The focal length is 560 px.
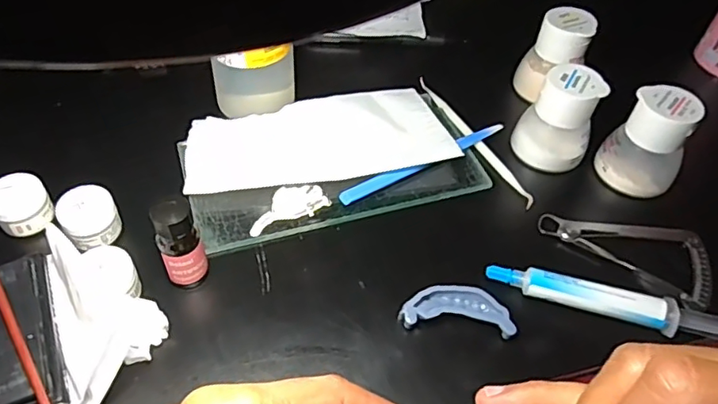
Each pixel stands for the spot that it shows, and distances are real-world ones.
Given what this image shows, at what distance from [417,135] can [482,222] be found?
0.081 metres

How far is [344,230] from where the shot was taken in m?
0.362

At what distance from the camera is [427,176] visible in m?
0.392

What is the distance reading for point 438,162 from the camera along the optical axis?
1.291 ft

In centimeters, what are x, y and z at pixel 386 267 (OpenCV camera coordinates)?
(1.6, 4.0, 34.7)

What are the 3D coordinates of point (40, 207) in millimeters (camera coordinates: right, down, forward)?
(-199, 3, 339)

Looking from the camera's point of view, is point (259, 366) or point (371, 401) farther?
point (259, 366)

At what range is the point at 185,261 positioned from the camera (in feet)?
1.012

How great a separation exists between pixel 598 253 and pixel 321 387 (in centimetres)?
23.9

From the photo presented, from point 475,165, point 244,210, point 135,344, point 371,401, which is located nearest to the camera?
point 371,401

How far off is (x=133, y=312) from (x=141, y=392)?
1.68 inches

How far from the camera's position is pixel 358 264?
1.140ft

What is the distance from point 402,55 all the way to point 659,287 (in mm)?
271

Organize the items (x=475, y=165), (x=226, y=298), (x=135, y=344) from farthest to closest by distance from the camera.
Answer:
1. (x=475, y=165)
2. (x=226, y=298)
3. (x=135, y=344)

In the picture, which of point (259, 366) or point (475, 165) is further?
point (475, 165)

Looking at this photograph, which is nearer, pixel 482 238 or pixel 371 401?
pixel 371 401

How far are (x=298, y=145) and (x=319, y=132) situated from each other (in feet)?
0.062

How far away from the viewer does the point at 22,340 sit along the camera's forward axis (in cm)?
27.3

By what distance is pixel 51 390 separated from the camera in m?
0.265

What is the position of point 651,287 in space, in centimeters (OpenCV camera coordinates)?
(17.4, 5.1, 34.8)

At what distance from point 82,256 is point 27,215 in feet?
0.229

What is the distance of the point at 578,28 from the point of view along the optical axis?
419 millimetres

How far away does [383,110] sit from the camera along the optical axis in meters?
0.431
